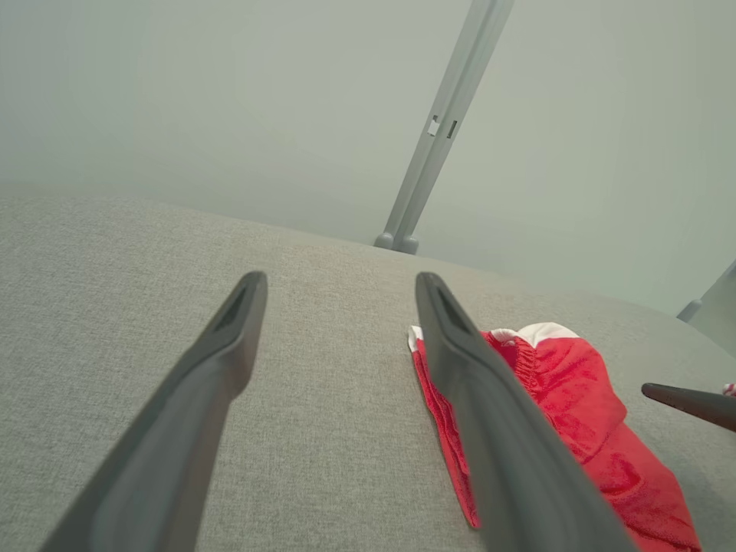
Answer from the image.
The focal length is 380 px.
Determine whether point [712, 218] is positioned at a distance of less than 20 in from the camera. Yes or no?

no

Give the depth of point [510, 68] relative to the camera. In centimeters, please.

roughly 66.6 cm

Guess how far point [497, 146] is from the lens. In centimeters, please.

roughly 74.6 cm

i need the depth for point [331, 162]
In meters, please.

roughly 0.692 m

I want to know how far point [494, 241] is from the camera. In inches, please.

roughly 34.6 in

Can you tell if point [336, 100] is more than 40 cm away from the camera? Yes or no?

yes

